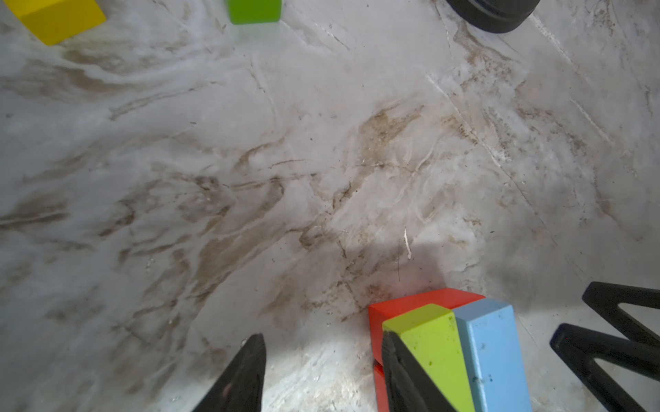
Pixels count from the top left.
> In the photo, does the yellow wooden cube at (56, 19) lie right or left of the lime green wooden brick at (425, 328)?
left
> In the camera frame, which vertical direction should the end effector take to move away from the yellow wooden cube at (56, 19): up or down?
down
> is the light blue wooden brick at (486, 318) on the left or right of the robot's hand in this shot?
right
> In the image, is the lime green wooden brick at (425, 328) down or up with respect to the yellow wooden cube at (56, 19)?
down
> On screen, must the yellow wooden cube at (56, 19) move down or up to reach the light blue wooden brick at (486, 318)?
down
